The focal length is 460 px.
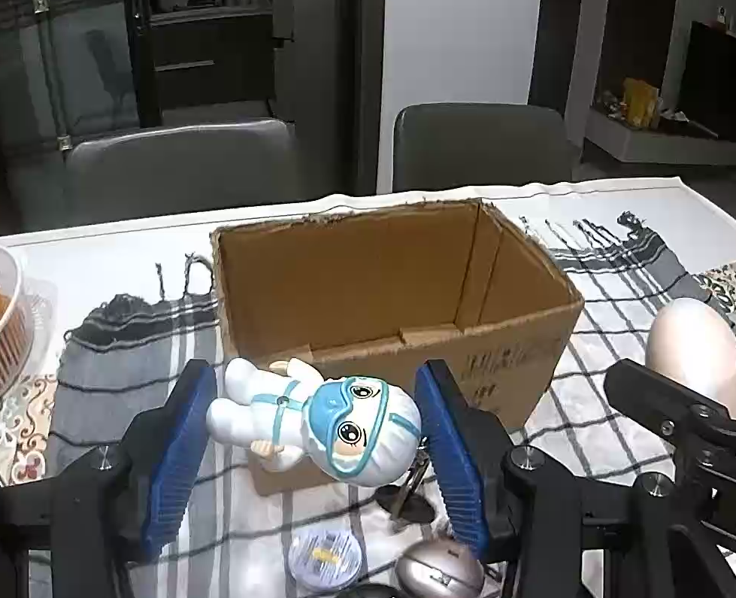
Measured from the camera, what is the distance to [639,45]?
2.302 meters

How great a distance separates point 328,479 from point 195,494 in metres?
0.104

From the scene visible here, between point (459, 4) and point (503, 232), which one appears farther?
point (459, 4)

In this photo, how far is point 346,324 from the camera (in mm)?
429

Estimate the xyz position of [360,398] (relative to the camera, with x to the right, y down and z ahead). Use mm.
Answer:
(-2, 24, 110)

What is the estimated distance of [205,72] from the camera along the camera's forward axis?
9.292ft

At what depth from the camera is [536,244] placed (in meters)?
0.339

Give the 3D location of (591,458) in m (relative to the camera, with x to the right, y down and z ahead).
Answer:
(0.202, 0.145, 0.364)

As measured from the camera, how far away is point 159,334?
0.445m

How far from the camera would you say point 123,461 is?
0.072m

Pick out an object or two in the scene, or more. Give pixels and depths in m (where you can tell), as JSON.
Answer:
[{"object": "round clear tin", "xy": [327, 557]}, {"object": "open cardboard box", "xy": [395, 299], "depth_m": 0.428}]

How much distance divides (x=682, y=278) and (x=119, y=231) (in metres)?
0.818

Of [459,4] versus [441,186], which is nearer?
[441,186]

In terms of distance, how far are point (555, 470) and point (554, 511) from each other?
0.011 metres

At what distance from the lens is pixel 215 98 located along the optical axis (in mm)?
2975

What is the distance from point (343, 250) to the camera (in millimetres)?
374

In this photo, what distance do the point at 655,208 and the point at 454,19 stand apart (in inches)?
37.79

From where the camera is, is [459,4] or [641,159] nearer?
[459,4]
